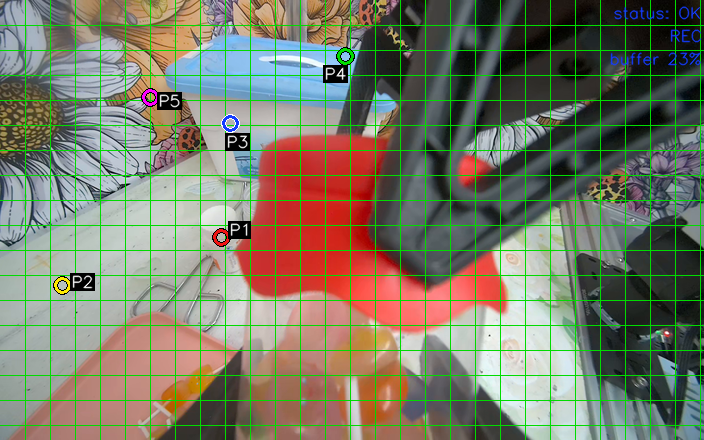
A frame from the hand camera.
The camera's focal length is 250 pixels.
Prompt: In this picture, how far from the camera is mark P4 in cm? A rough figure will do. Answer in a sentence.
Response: The camera sees mark P4 at a depth of 46 centimeters.

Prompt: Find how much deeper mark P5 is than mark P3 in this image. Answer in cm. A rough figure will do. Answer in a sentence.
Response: Seen from the camera, mark P5 lies further off than mark P3 by about 7 centimeters.

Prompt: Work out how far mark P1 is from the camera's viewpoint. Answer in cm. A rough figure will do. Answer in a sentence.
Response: As far as I can tell, mark P1 is 30 centimeters from the camera.

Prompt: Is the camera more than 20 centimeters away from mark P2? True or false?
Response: true

